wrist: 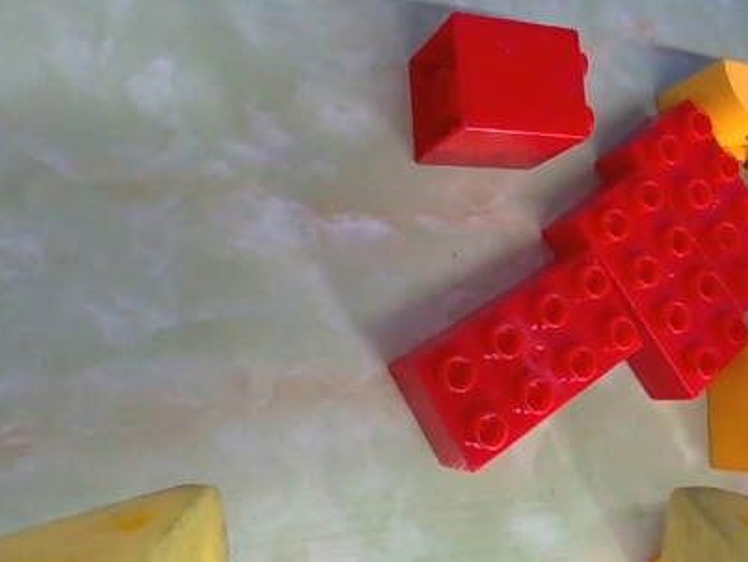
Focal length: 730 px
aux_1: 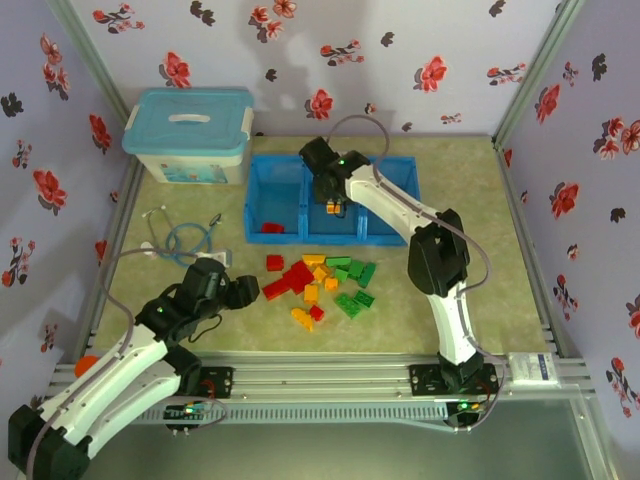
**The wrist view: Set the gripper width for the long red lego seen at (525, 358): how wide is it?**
0.033 m

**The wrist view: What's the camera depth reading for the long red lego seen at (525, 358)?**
0.191 m

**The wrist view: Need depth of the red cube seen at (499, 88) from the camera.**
0.188 m

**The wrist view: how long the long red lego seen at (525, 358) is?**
0.066 m

